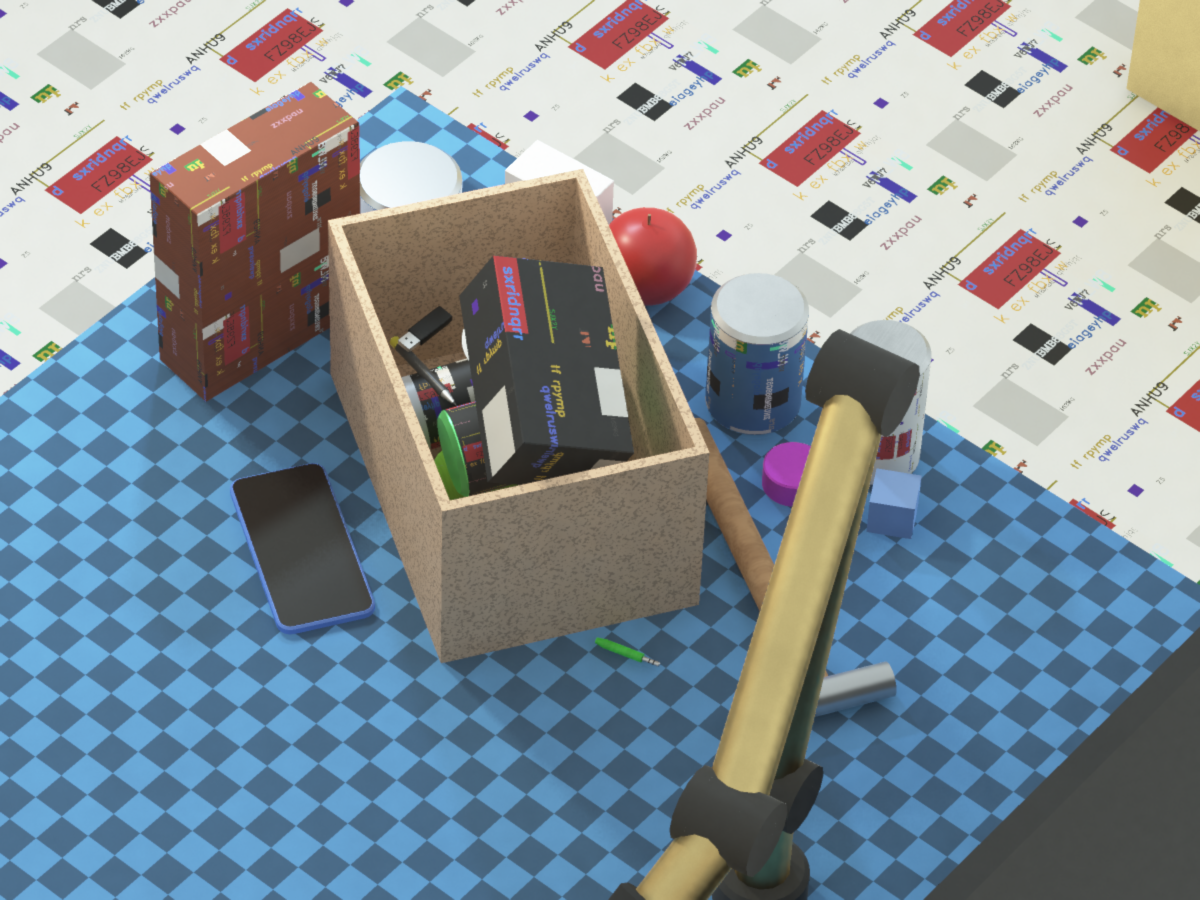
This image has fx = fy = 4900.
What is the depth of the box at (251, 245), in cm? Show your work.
True size ≈ 17.8 cm
Opposite edges: (156, 299), (359, 184)
Size in pixels = sqrt((359 - 156)^2 + (299 - 184)^2) = 233 px
Depth = focal length * true size / size in pixels = 4900 * 17.8 / 233 = 374.3 cm
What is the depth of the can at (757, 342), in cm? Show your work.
True size ≈ 12.7 cm
Opposite edges: (751, 434), (762, 273)
Size in pixels = sqrt((762 - 751)^2 + (434 - 273)^2) = 161 px
Depth = focal length * true size / size in pixels = 4900 * 12.7 / 161 = 386.5 cm
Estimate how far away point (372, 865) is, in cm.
347.3
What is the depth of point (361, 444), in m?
3.722
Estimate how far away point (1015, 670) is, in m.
3.610
